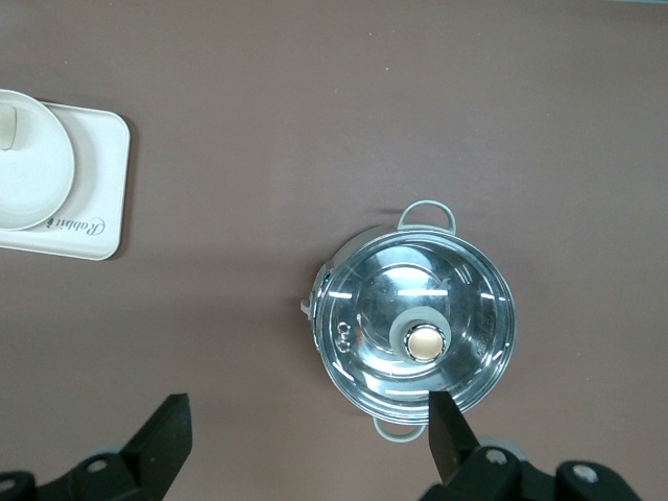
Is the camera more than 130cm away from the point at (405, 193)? no
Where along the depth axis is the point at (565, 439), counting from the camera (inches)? I'd estimate 25.3in.
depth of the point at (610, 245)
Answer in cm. I'd estimate 61.2cm.
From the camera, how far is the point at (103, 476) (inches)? Looks like 3.9in.
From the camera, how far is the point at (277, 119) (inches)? The point at (277, 119) sits about 23.4in away.
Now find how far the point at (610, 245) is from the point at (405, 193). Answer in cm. I'd say 32.4cm.
